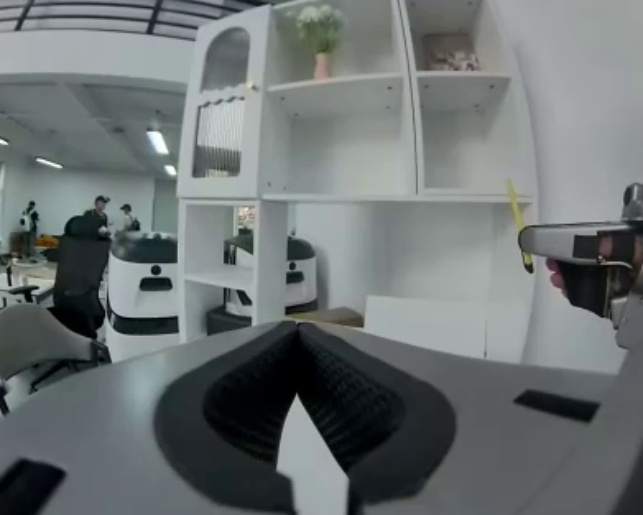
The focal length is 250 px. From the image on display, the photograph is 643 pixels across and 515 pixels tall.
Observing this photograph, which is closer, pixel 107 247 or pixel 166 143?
pixel 107 247

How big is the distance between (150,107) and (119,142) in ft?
4.83

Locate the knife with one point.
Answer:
(522, 224)

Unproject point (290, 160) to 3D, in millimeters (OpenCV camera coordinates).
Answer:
(-110, -348, 842)

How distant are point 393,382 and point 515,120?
73.0 centimetres

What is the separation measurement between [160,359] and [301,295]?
1.55 m

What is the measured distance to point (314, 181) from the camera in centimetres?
83.9

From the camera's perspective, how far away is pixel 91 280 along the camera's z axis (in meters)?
1.23

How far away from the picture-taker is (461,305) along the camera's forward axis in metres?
0.79

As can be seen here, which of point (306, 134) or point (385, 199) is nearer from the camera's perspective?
point (385, 199)

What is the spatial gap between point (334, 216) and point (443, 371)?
5.271 feet

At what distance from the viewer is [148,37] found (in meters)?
1.30

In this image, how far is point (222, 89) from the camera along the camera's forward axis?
23.68 inches

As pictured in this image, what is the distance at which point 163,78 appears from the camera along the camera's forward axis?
1.48 m

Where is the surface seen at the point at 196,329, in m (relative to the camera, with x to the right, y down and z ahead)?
(-0.427, 0.268, 0.816)

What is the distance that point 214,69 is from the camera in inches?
23.68

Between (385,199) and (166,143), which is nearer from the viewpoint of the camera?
(385,199)

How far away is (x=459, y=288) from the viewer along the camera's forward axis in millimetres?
904
